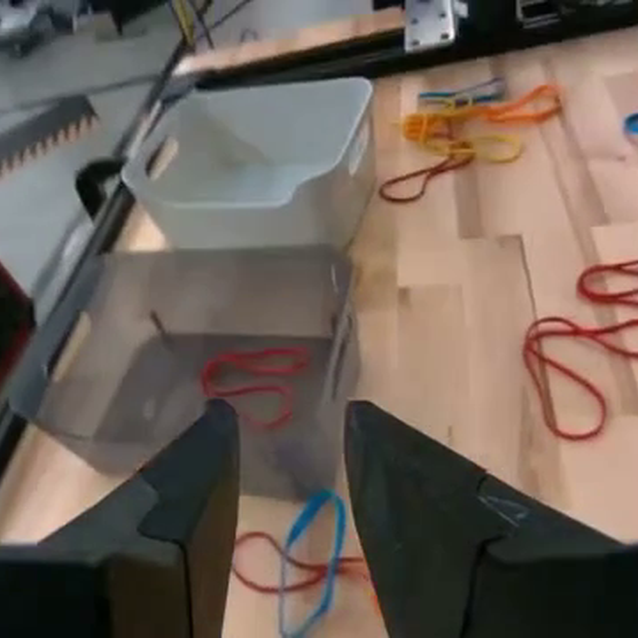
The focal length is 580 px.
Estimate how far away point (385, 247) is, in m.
0.450
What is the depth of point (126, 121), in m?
2.889
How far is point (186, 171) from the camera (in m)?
0.557
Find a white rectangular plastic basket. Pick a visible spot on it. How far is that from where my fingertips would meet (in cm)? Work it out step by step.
Where the fingertips would meet: at (294, 424), depth ≈ 11.0 cm
White rectangular plastic basket: at (264, 183), depth ≈ 55.7 cm
Ahead = object depth − fingertip depth = 55.7 − 11.0 = 44.7 cm
Right of the fingertips ≈ 1.3 cm
Down from the fingertips ≈ -15.6 cm
Total distance = √(ahead² + right² + down²) = √(44.7² + 1.3² + (-15.6)²) = 47.4 cm
